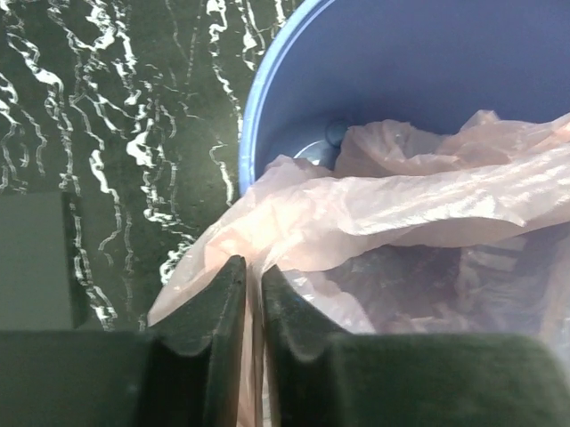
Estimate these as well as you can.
the trash bin located at 420,62 from gripper fingertips	24.4 centimeters
